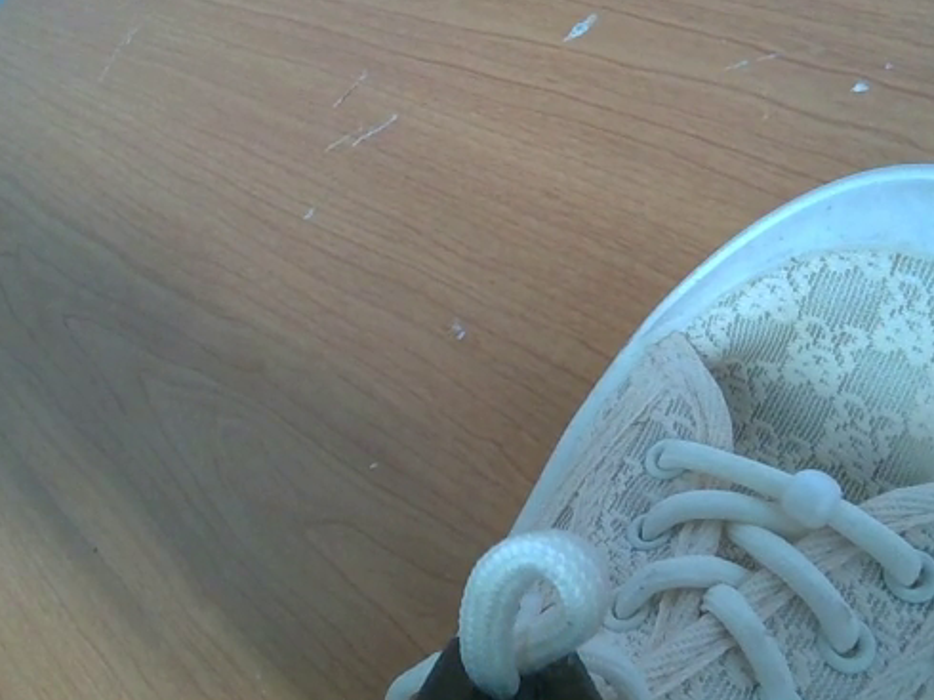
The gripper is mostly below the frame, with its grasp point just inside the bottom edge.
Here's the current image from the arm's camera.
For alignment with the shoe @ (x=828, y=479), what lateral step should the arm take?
About 54mm to the right.
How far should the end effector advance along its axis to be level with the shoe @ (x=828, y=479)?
Estimated 37mm.
